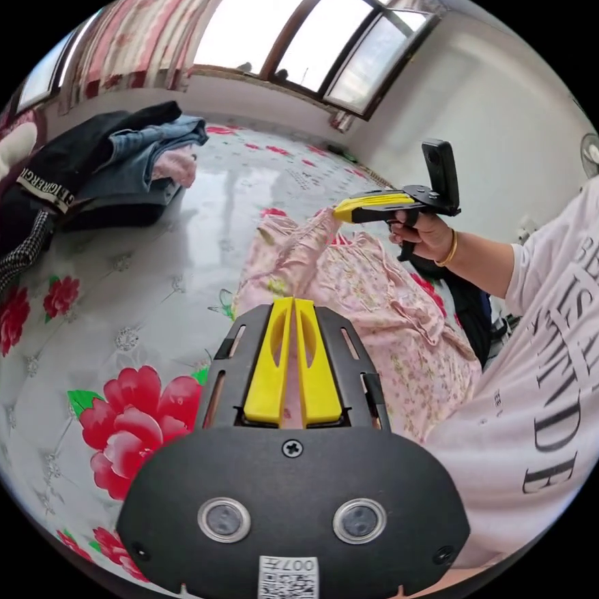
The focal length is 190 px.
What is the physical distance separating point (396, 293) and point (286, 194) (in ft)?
1.374

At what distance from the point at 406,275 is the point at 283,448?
0.588 meters

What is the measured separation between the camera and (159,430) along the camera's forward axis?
0.142m

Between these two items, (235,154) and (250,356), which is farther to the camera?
(235,154)

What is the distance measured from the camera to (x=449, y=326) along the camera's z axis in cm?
48.0

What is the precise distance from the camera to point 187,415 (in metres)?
0.164

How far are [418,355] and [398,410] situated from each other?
0.141 metres

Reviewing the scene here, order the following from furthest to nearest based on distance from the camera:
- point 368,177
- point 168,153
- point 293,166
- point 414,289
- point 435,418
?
point 368,177 > point 293,166 > point 414,289 > point 435,418 > point 168,153

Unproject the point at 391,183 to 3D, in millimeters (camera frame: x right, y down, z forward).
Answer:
(780, -970, 1338)

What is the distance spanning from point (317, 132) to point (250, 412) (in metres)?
1.927

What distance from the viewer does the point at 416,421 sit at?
0.877 feet

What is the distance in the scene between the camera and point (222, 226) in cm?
34.4

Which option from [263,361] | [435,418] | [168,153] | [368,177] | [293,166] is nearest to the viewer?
[263,361]

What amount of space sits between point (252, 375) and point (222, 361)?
0.015m

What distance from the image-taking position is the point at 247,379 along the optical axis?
2.79 inches

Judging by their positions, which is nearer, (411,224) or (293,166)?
(411,224)

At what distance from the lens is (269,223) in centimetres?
38.8

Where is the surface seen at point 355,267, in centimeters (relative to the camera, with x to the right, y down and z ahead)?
(13.3, -7.7, 44.0)

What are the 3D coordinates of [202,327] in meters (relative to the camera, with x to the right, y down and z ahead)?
(-0.125, 0.036, 0.228)

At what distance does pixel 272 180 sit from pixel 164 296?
1.695 feet

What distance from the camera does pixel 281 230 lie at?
15.39 inches

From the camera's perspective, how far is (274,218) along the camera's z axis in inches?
15.88

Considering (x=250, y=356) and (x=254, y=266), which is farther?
(x=254, y=266)
